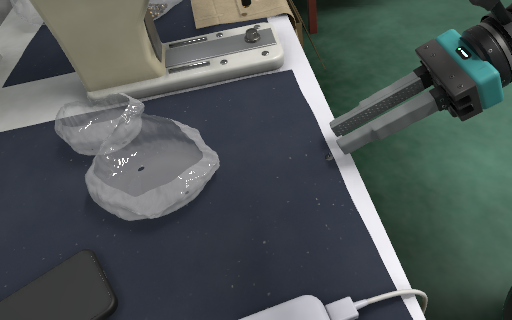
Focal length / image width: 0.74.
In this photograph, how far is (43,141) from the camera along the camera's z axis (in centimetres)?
51.3

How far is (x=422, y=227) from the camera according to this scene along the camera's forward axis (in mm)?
1172

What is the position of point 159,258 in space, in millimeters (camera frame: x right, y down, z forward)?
(-92, 94, 363)

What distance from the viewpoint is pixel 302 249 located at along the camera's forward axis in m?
0.347

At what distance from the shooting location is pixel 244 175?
41.8cm

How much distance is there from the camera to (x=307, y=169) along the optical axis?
41.1 cm

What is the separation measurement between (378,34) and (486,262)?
4.179 feet

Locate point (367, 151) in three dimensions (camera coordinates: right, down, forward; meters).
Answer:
(0.415, -0.032, 1.415)

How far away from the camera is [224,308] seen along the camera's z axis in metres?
0.320

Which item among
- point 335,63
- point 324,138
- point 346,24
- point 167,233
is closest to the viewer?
point 167,233

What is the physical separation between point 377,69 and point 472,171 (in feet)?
2.194

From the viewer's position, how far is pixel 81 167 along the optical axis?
46.6 centimetres

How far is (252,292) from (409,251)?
0.934 metres

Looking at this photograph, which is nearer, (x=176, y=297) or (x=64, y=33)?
(x=176, y=297)

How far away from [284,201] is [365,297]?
0.120m

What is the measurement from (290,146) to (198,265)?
6.70 inches

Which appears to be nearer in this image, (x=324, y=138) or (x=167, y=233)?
(x=167, y=233)

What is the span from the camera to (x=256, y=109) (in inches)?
19.38

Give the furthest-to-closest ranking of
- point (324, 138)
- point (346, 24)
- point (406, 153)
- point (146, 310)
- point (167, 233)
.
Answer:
1. point (346, 24)
2. point (406, 153)
3. point (324, 138)
4. point (167, 233)
5. point (146, 310)

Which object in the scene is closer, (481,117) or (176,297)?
(176,297)

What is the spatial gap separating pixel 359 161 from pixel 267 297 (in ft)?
3.720

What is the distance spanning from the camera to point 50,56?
0.678m

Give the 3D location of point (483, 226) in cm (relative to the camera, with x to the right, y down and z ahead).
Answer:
(68.5, 20.0, 114.4)
